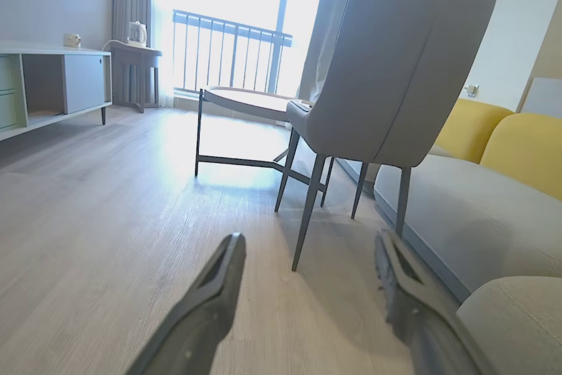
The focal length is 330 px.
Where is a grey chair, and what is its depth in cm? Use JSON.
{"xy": [386, 56], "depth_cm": 87.1}
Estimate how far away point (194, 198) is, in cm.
155.9
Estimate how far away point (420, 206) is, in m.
1.378
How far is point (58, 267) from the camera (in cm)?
95.2
